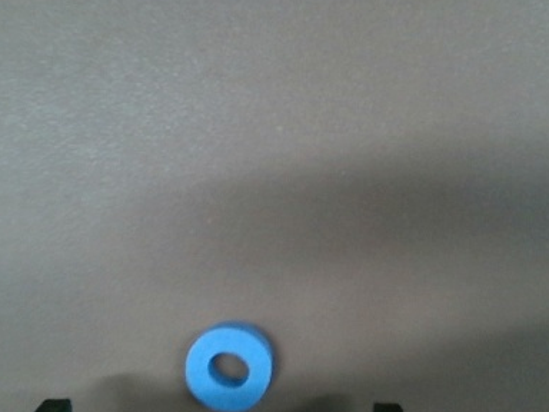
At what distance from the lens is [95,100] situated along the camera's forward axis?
6.31 inches

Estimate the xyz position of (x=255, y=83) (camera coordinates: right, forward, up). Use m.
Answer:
(-0.006, 0.158, 0.035)

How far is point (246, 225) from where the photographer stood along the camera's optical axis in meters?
0.161

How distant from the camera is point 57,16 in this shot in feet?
0.521

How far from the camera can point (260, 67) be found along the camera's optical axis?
0.157 meters

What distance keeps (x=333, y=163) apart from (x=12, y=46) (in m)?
0.100

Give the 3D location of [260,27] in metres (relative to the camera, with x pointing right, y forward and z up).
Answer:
(-0.004, 0.156, 0.050)

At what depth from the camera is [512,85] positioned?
154mm

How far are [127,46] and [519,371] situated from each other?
147 millimetres

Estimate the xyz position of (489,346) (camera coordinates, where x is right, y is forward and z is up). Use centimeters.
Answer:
(6.2, 16.1, -4.1)

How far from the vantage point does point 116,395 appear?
0.167 m

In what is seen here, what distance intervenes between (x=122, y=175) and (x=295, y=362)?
0.075 m

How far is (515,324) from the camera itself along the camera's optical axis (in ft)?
0.524

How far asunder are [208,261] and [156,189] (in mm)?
26

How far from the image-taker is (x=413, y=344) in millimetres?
162

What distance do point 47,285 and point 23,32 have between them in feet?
0.246

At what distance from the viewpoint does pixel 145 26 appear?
158 mm

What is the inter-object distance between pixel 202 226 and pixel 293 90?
4.7 centimetres
